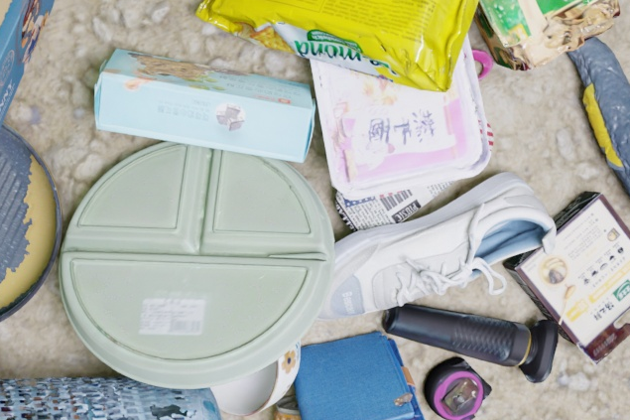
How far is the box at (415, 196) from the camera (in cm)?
84.4
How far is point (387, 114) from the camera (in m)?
0.762
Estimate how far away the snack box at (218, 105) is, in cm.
77.1
